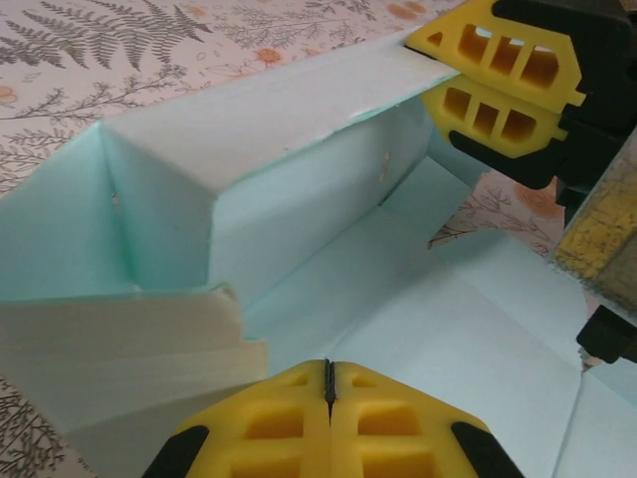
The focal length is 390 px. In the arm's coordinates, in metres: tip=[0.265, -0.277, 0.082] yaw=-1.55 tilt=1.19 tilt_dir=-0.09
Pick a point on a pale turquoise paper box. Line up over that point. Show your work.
Pale turquoise paper box: pixel (299, 198)
Going straight down, the gripper lands at: (281, 449)
Gap right in the picture ≈ -0.006 m (measured in the arm's xy plane; from this camera angle, the point appears right of the landing spot)
Gap up in the picture ≈ 0.082 m
Picture right, in the arm's axes = (cos(yaw), sin(yaw)) = (cos(-1.55), sin(-1.55)) = (0.021, -1.000)
Picture up, in the arm's axes = (-sin(yaw), cos(yaw)) = (1.000, 0.021)
Move = gap right · picture right + gap up · picture up = -0.006 · (0.021, -1.000) + 0.082 · (1.000, 0.021) = (0.082, 0.008) m
Goal = tip + move = (0.265, -0.277) + (0.082, 0.008) = (0.347, -0.269) m
Distance to move = √(0.082² + 0.008²) = 0.082 m
Lined up before moving (within 0.02 m)? 0.082 ≥ 0.02, so no
